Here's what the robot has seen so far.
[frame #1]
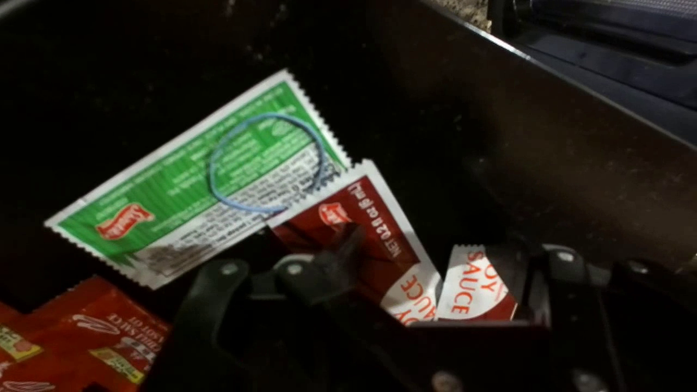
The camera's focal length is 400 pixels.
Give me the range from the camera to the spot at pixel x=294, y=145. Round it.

Roughly 13 centimetres.

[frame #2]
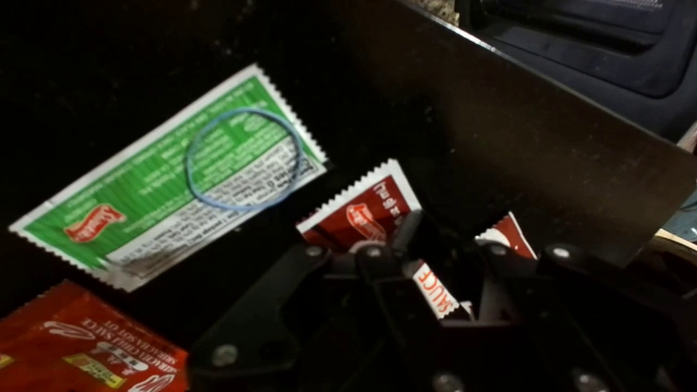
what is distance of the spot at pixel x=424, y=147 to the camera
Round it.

Roughly 15 centimetres.

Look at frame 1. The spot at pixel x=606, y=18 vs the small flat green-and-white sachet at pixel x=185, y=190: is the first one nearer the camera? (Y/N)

N.

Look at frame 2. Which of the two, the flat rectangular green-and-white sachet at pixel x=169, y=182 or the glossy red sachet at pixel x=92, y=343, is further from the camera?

The glossy red sachet.

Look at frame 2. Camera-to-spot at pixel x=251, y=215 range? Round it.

Roughly 15 centimetres.

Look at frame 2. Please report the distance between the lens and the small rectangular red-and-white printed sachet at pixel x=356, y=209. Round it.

Roughly 15 centimetres.

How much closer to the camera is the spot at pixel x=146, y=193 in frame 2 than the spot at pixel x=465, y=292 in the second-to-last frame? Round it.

5 centimetres.

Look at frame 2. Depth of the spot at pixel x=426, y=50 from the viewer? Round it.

Roughly 13 centimetres.

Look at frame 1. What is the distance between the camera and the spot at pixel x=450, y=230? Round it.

Roughly 16 centimetres.

